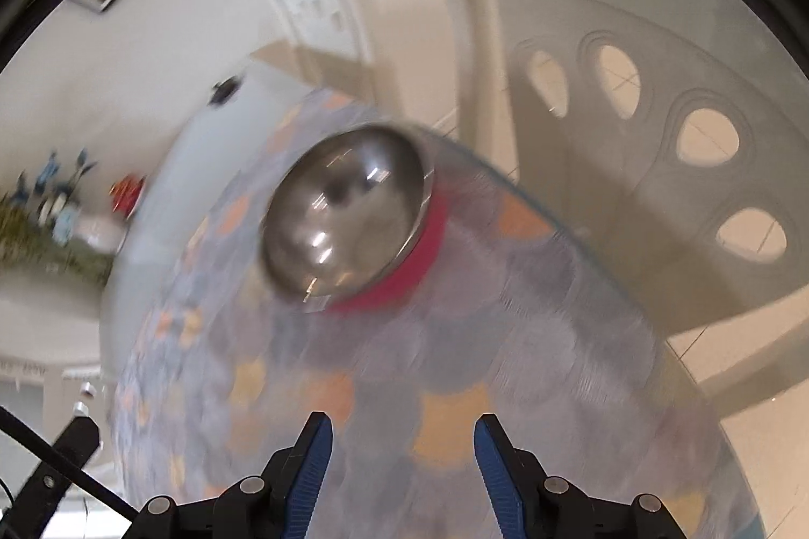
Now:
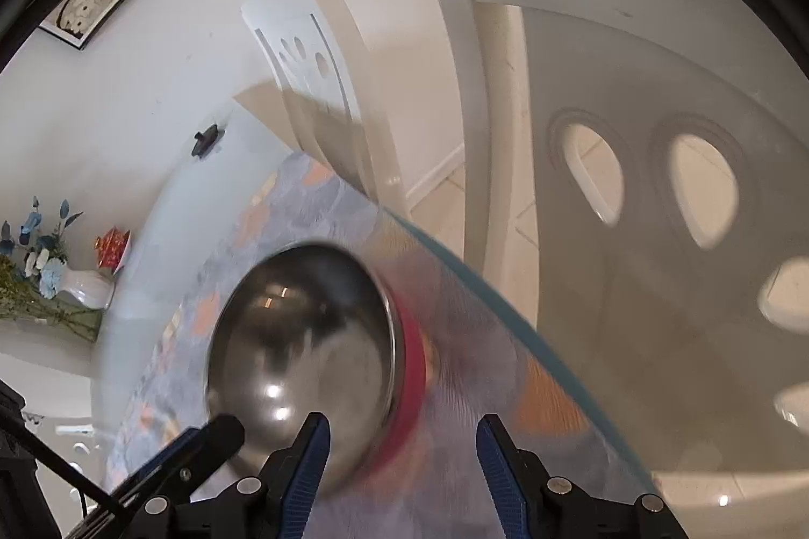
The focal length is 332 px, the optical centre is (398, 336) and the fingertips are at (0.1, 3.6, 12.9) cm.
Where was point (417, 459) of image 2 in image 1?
[429, 271]
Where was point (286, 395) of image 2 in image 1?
[332, 238]
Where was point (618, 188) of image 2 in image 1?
[565, 92]
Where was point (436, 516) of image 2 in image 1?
[444, 315]
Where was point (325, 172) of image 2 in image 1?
[346, 98]
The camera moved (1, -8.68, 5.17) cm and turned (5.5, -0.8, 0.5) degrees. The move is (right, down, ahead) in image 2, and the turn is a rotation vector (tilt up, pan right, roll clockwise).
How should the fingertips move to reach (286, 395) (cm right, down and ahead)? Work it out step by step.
Same point in image 1: (332, 238)
Lens distortion: too large to triangulate
Depth by eye ~ 17.0 cm
Right of the camera ~ -6.0 cm
Down from the camera ~ 3.2 cm
From the fingertips = (right, down, depth) - fingertips = (-6.0, 3.2, 17.0) - (0.1, 3.6, 12.9) = (-6.1, -0.4, 4.1) cm
Is that point where the fingertips would close? no
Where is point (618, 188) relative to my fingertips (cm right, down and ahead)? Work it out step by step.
Same point in image 1: (565, 92)
Lens distortion: too large to triangulate
Depth by eye ~ 13.4 cm
Right of the camera ~ 11.7 cm
Down from the camera ~ -7.8 cm
From the fingertips = (right, down, depth) - fingertips = (11.7, -7.8, 13.4) - (0.1, 3.6, 12.9) = (11.6, -11.4, 0.5) cm
Is that point where the fingertips would close? no
